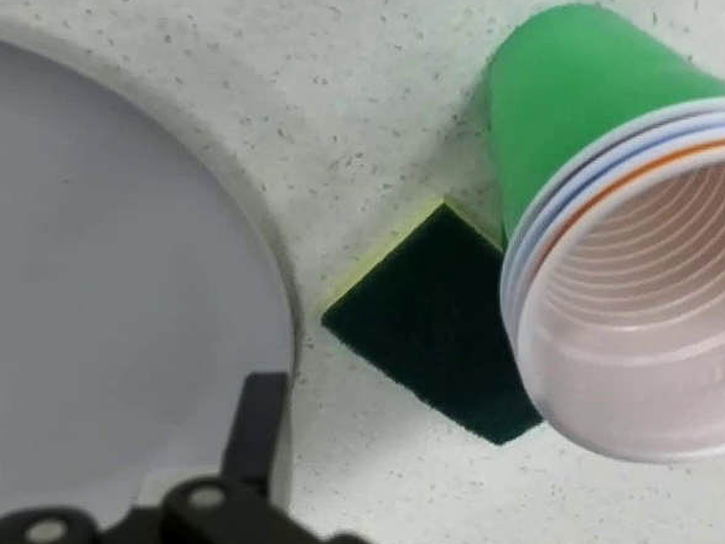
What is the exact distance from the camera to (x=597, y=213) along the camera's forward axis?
189mm

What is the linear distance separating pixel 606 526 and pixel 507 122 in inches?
10.95

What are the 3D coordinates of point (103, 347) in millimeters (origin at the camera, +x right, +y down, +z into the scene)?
(-108, 32, 376)

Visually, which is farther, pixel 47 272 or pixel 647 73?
pixel 47 272

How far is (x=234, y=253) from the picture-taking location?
1.157 ft

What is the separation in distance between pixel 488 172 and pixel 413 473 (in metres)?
0.16

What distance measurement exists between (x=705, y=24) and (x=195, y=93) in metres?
0.18

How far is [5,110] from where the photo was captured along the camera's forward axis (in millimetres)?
315

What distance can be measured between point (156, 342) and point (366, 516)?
0.478ft

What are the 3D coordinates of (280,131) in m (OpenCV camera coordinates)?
(-0.030, -0.051, 0.332)

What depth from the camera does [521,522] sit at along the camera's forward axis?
45.8cm

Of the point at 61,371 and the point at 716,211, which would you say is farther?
the point at 61,371

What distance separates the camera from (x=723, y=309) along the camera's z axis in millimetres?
244

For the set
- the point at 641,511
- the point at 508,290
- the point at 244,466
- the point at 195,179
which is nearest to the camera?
the point at 244,466

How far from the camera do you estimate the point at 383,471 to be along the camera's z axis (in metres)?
0.43

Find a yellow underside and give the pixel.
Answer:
(436, 326)

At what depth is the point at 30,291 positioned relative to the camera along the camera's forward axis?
359 mm

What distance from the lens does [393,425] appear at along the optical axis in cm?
41.5
